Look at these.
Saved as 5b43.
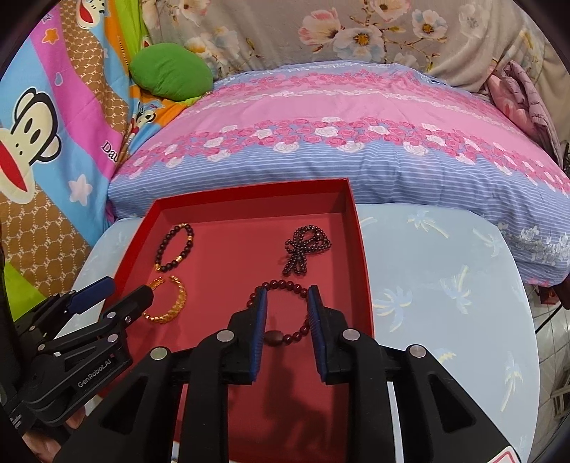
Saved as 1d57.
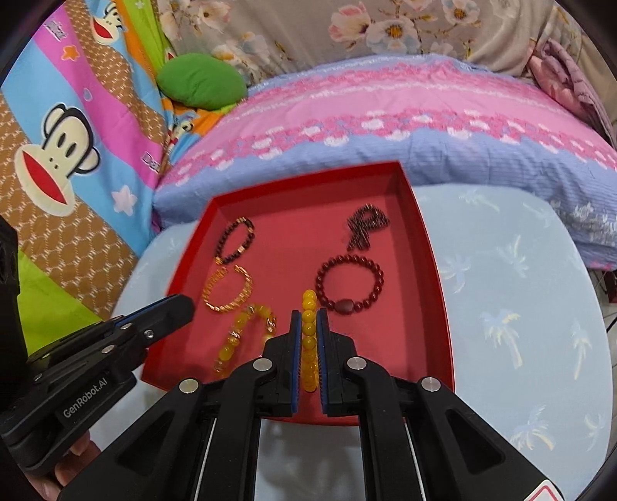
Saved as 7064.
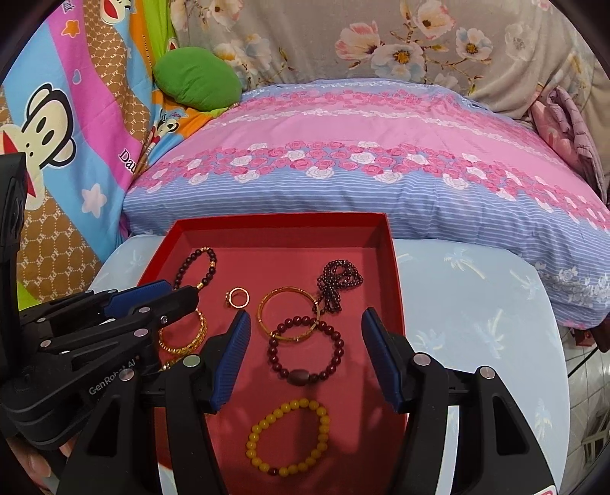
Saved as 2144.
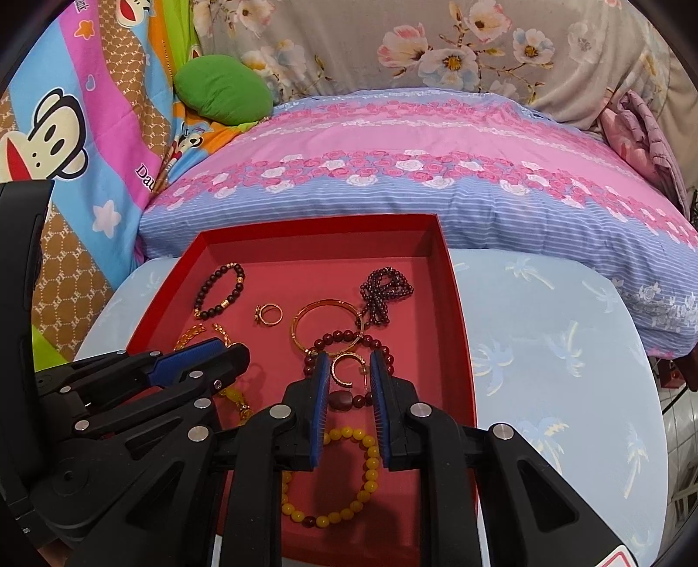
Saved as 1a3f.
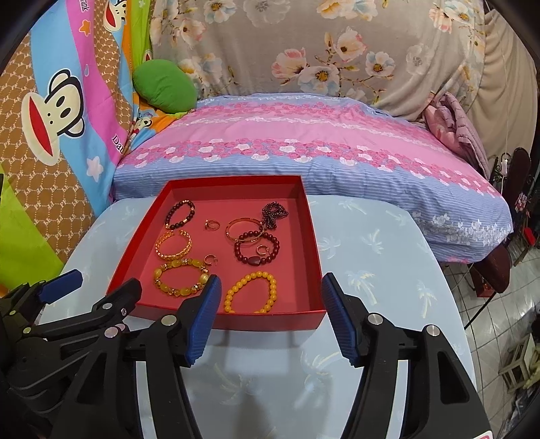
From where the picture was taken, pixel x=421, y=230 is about 0.414 metres away.
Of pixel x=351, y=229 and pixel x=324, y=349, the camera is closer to pixel x=324, y=349.
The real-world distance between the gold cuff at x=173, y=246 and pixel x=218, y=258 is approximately 0.079 metres.
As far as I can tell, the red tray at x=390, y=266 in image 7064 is 0.187 metres from the camera.
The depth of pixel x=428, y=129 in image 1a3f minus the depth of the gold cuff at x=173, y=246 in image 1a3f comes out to 0.524 metres.
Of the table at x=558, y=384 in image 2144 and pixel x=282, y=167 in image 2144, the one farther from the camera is pixel x=282, y=167 in image 2144.
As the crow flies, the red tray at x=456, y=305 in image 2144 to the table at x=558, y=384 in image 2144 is 0.107 metres.
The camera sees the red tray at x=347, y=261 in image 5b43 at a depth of 0.206 metres.
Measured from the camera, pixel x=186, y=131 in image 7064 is 0.526 metres away.
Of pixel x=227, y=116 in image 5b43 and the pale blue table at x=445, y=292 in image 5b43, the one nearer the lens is the pale blue table at x=445, y=292 in image 5b43.
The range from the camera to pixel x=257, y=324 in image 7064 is 0.209 metres.
